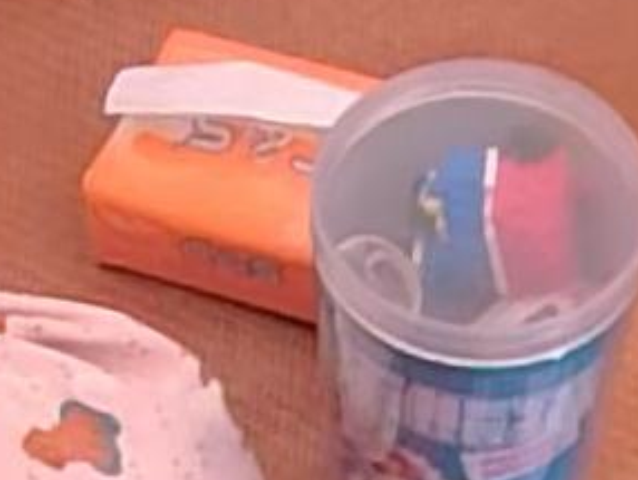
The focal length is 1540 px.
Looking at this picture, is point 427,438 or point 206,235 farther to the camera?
point 206,235

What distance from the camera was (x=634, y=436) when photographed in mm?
610

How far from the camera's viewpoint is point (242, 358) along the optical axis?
633 millimetres

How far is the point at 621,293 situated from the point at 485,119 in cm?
7.7

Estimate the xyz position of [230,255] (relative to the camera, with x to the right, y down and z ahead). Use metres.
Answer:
(-0.034, 0.006, 0.604)

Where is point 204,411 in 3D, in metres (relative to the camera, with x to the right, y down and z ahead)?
(-0.040, 0.059, 0.536)

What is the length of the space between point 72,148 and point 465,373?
307 mm

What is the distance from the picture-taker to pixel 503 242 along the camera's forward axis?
45.8cm

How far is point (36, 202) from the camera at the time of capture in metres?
0.68

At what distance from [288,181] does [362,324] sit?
17.6cm

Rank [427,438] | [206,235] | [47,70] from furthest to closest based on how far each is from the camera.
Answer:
[47,70], [206,235], [427,438]

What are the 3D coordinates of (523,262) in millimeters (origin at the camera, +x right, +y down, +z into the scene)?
(61, 7, 460)

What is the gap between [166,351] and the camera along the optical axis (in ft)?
1.77

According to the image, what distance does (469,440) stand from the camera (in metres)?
0.47

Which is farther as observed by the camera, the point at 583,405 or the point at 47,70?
the point at 47,70

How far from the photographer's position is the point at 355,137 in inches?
18.80

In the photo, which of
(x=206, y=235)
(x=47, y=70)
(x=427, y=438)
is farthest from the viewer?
(x=47, y=70)

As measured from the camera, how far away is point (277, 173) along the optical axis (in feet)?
1.98

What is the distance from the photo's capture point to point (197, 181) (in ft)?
1.99

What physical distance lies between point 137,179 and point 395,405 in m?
0.19

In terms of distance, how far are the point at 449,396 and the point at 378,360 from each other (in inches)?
0.90

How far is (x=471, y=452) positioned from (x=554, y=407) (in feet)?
0.10

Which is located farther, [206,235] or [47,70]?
[47,70]
